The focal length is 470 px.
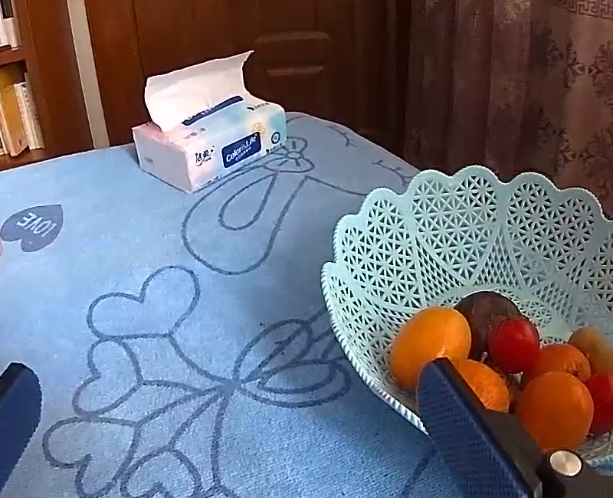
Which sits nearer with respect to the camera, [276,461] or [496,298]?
[276,461]

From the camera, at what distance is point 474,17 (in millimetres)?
727

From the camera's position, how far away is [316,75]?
113.5cm

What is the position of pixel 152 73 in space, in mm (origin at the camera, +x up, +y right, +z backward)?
(438, -375, -1072)

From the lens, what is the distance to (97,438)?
20.3 centimetres

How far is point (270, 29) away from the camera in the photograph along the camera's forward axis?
105.9 cm

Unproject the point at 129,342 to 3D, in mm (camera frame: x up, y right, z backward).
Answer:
(-55, -102, -257)

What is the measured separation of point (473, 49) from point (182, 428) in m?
0.79

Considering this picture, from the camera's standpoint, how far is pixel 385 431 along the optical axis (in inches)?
8.43

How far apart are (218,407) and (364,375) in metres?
0.08

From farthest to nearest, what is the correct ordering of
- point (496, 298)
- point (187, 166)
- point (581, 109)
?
point (581, 109)
point (187, 166)
point (496, 298)

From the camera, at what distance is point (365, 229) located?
278mm

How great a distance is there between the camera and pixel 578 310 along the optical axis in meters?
0.27

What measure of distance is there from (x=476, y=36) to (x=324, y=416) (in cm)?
75.6

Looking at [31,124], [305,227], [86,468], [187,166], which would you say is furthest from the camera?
[31,124]

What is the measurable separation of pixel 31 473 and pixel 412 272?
0.801ft

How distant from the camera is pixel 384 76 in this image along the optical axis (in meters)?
1.16

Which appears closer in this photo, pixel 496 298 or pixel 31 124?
pixel 496 298

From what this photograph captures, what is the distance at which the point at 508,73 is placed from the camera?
0.73 metres

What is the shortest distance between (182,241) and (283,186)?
0.11 meters

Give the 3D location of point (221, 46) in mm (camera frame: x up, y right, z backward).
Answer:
(495, -197, -1062)

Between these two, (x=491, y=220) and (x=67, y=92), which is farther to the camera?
(x=67, y=92)

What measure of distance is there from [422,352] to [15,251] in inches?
12.40
